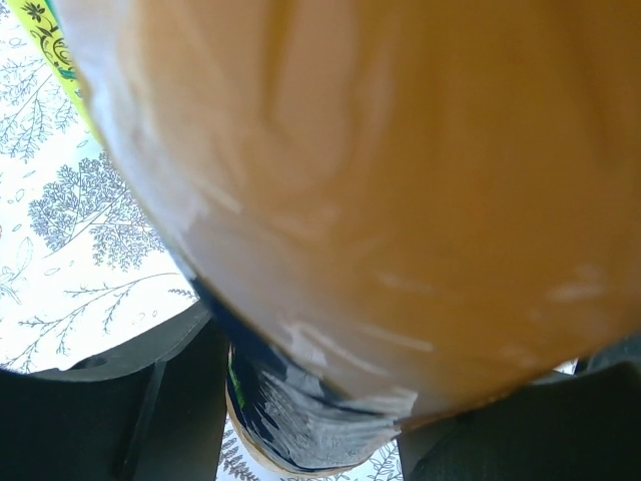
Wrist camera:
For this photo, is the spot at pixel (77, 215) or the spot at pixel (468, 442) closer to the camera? The spot at pixel (468, 442).
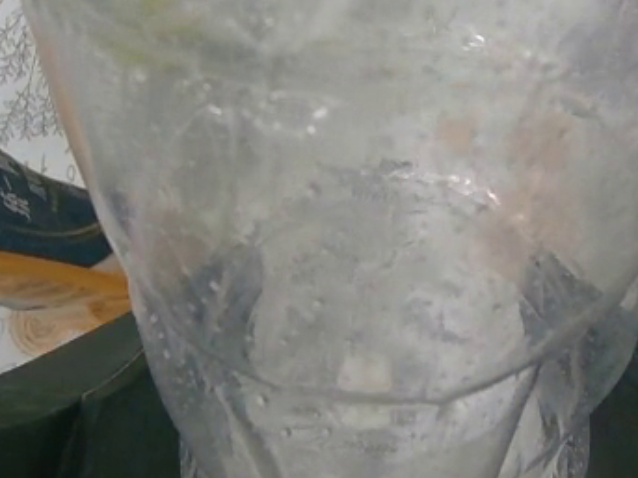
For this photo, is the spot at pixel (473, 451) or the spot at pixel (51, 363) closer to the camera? The spot at pixel (473, 451).
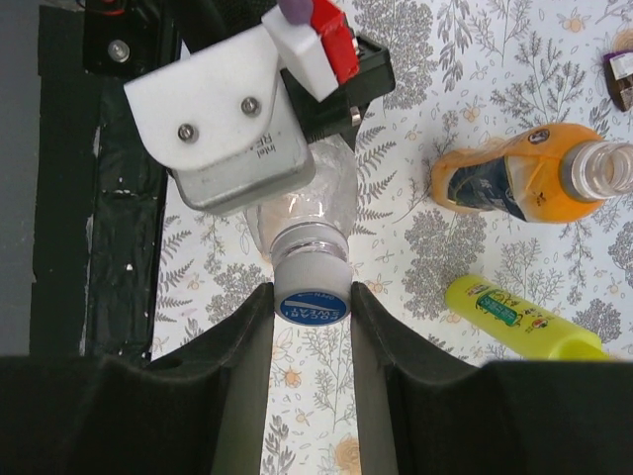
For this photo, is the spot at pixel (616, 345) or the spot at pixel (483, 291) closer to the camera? The spot at pixel (483, 291).
